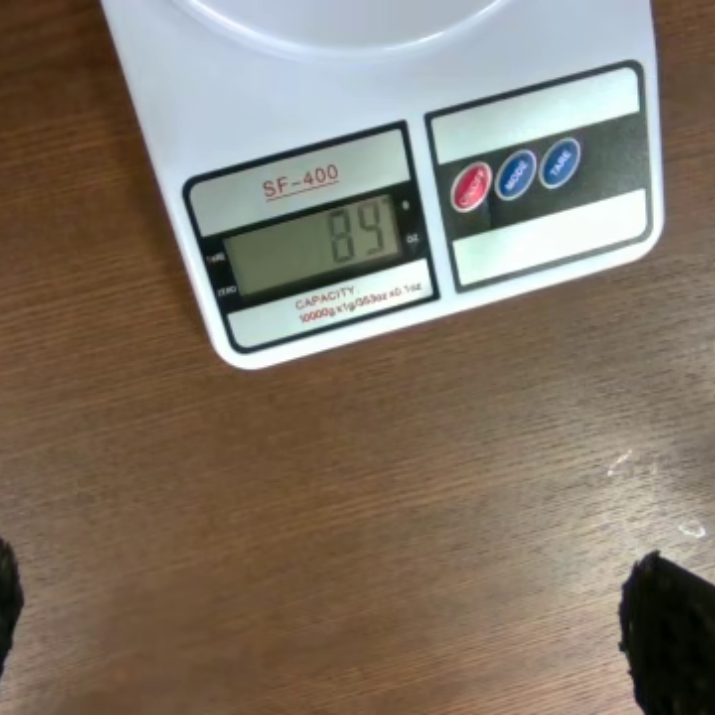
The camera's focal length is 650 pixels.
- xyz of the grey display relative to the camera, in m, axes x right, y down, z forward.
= [0.000, -0.037, 0.196]
